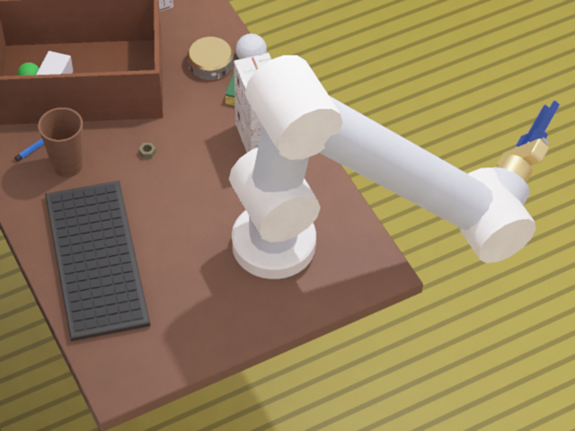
I'd like to know the distance between the can located at <210, 58> and the ball located at <251, 46>. -> I get 8 cm.
What depth would a depth sensor at the camera report for the cup located at <63, 140>? -> 242 cm or so.
How far does the ball located at <251, 46> lie from the point of view of this shot? -> About 263 cm.
Hey, which is nearer the camera, the spot at pixel <7, 405> or the can located at <210, 58>? -> I'd say the can located at <210, 58>.
distance from camera to the nut located at <147, 147>? -> About 255 cm from the camera.
Quick one: the spot at pixel <561, 48> nearer the lens than the spot at pixel <98, 117>? -> no
Work out how far the spot at pixel <1, 50> is from the camera's viewpoint. -> Maybe 263 cm.
Report the depth value at the spot at pixel <110, 118>. -> 259 cm.
